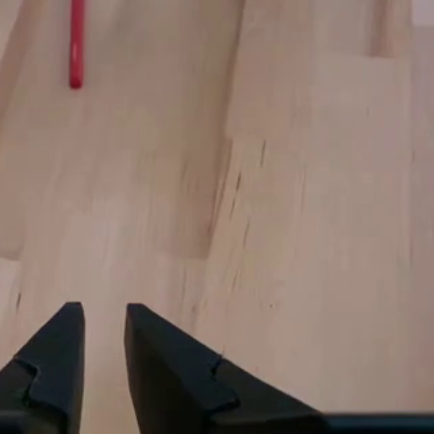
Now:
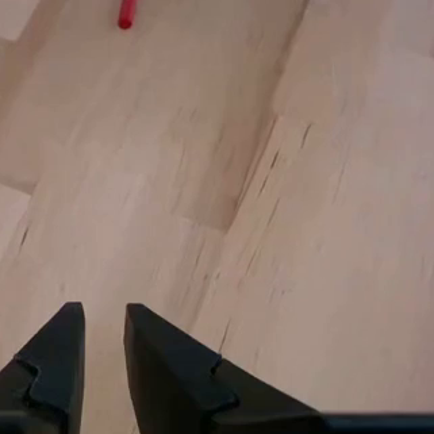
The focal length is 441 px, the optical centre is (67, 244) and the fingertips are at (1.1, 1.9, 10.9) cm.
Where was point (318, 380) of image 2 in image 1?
[320, 388]
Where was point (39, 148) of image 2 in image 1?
[18, 214]
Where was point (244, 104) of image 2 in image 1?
[199, 135]
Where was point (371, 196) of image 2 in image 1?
[336, 197]
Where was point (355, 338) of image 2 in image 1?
[348, 341]
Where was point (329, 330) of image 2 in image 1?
[321, 336]
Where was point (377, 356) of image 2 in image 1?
[373, 355]
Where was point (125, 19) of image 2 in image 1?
[75, 80]
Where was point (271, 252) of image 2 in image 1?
[251, 270]
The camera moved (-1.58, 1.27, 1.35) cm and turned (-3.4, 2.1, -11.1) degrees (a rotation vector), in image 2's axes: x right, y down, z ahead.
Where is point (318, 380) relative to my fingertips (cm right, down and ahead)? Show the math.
Match in image 1: (320, 388)
Lens distortion: small
With the camera's turn undone = (320, 388) rotated by (3.4, -2.1, 11.1) degrees = (266, 400)
Disparity in x = 266 - 318 = -52 px
Pixels from centre = 266 - 67 = 199 px
Depth = (focal length * move right - pixels from centre * move ahead) / disparity = (441 * (-1.58) - 199 * 1.35) / (-52) = (-696.78 - 268.65) / (-52) = -965.43 / (-52) = 18.6 cm
Right of the camera = (x - centre x) * depth / focal length = (318 - 67) * 18.6 / 441 = 10.6 cm
Down from the camera = (y - centre y) * depth / focal length = (380 - 244) * 18.6 / 441 = 5.7 cm
From the fingertips = (right, down, depth) - fingertips = (10.6, 5.7, 18.6) - (1.1, 1.9, 10.9) = (9.5, 3.8, 7.7) cm
Between the fingers? no
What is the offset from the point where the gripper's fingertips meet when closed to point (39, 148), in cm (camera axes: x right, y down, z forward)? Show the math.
Match in image 1: (18, 214)
Lens distortion: small
With the camera's turn undone = (18, 214) rotated by (3.4, -2.1, 11.1) degrees = (11, 177)
Disparity in y = 177 - 148 = 29 px
Pixels from centre = 177 - 244 = -67 px
Depth = (focal length * move down - pixels from centre * move ahead) / disparity = (441 * 1.27 - (-67) * 1.35) / 29 = (560.07 - (-90.45)) / 29 = 650.52 / 29 = 22.4 cm
Right of the camera = (x - centre x) * depth / focal length = (39 - 67) * 22.4 / 441 = -1.4 cm
Down from the camera = (y - centre y) * depth / focal length = (148 - 244) * 22.4 / 441 = -4.9 cm
From the fingertips = (right, down, depth) - fingertips = (-1.4, -4.9, 22.4) - (1.1, 1.9, 10.9) = (-2.5, -6.8, 11.5) cm
Between the fingers? no
